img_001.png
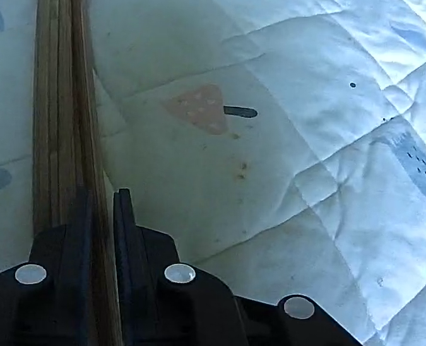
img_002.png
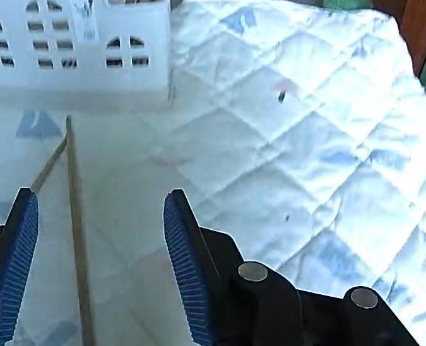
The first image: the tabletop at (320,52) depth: 7.6 in.
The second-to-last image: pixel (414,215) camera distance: 6.3 in.
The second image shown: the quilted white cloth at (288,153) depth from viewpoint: 13.0 in.
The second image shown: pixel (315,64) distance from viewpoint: 15.7 in.
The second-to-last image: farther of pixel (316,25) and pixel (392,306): Pixel (316,25).
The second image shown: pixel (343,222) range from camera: 11.3 in.
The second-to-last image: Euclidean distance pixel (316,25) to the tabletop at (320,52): 0.9 in.
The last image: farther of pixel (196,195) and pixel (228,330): Pixel (196,195).
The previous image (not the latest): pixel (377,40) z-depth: 8.3 in.
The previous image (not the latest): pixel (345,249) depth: 5.8 in.
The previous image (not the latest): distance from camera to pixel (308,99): 6.9 in.
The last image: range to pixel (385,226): 11.3 in.
